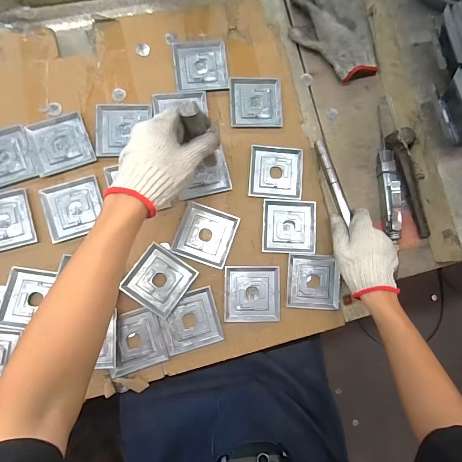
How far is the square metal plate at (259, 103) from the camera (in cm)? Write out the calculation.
Endpoints: (230, 103), (282, 103)
True size ≈ 9.2 cm
Apparent size = 282 - 230 = 52 px
Focal length ≈ 300 px
Distance = focal length × true size / apparent size = 300 × 9.2 / 52 = 53.1 cm
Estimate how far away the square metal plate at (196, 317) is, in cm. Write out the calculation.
Endpoints: (162, 329), (217, 313)
True size ≈ 9.2 cm
Apparent size = √((217 - 162)² + (329 - 313)²) = 57 px
Distance = focal length × true size / apparent size = 300 × 9.2 / 57 = 48.4 cm
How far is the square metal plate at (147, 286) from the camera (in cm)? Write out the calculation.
Endpoints: (175, 255), (140, 305)
True size ≈ 9.7 cm
Apparent size = √((175 - 140)² + (305 - 255)²) = 61 px
Distance = focal length × true size / apparent size = 300 × 9.7 / 61 = 47.7 cm
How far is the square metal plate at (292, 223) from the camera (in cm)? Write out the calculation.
Endpoints: (289, 200), (289, 253)
True size ≈ 9.1 cm
Apparent size = 253 - 200 = 53 px
Distance = focal length × true size / apparent size = 300 × 9.1 / 53 = 51.5 cm
